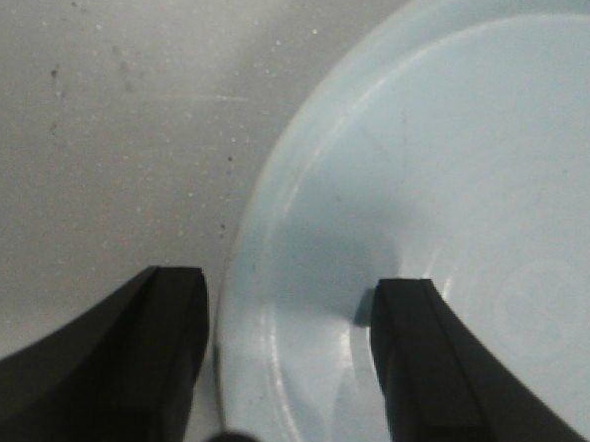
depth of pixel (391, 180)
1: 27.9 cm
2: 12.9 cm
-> 2
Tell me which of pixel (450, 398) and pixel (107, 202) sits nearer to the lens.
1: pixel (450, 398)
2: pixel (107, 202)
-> 1
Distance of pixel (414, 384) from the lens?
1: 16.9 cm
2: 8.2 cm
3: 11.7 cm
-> 2
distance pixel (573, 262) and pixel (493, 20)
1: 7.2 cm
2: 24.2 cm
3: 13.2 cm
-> 1
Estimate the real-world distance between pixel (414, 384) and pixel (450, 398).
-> 0.6 cm.
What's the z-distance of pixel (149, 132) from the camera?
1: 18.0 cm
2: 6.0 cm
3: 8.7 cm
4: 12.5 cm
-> 4
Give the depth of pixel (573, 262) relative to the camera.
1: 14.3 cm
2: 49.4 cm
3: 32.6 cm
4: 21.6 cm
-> 1
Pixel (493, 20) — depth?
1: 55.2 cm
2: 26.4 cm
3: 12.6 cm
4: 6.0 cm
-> 3
